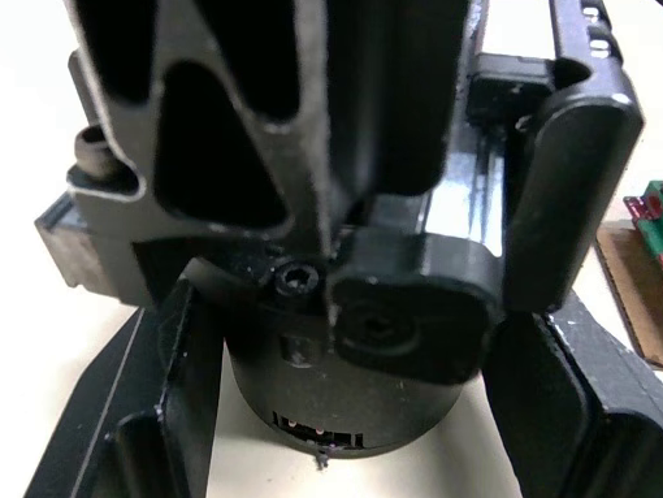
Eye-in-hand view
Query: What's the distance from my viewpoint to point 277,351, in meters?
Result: approximately 0.070 m
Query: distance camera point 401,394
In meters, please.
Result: approximately 0.074 m
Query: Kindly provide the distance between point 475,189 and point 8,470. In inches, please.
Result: approximately 3.4 in
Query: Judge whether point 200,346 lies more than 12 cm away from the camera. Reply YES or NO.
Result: NO
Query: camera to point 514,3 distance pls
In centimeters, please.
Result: approximately 6.9 cm
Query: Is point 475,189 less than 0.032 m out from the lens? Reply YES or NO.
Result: NO
